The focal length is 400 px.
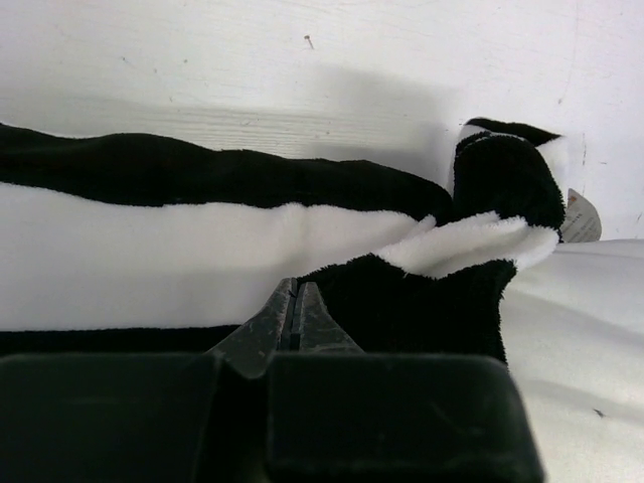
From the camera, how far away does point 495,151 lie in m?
0.25

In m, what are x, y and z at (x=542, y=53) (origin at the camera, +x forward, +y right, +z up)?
(0.358, 0.210, 0.176)

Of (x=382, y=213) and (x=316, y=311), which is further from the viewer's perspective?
(x=382, y=213)

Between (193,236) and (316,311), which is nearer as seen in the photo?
(316,311)

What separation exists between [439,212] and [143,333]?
20.3 centimetres

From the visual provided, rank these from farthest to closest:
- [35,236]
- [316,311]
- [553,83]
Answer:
1. [553,83]
2. [35,236]
3. [316,311]

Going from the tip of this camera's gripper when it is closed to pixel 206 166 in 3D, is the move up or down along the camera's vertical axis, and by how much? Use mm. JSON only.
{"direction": "up", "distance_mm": 66}

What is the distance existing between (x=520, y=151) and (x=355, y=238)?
0.12m

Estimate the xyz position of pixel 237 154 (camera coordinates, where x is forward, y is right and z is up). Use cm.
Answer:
(25.7, -5.0, 6.0)

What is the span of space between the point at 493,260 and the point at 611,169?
29.8 cm

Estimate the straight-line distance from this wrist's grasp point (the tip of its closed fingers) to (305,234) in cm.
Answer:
10.7

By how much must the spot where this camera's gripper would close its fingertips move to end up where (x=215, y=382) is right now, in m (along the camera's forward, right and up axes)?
(-0.108, -0.005, 0.002)

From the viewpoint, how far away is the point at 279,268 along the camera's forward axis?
0.821 feet

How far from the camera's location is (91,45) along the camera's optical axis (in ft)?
0.76

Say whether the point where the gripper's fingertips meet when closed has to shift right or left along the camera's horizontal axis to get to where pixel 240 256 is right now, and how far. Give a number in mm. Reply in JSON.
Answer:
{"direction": "left", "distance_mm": 40}

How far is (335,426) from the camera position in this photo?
30 mm

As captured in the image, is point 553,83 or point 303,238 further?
point 553,83

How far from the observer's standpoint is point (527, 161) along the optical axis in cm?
24.6

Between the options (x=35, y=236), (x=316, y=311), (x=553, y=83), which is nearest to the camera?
(x=316, y=311)

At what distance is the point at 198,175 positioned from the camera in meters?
0.24

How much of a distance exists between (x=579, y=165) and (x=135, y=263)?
1.377 ft

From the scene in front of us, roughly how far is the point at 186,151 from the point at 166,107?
3.6cm

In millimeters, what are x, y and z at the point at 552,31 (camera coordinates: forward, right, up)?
(358, 219, 197)

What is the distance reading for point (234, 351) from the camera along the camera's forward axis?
8.1cm

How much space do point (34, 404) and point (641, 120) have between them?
563 millimetres

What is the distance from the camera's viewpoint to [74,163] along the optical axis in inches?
8.46

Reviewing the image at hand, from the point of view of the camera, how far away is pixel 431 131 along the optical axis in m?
0.33
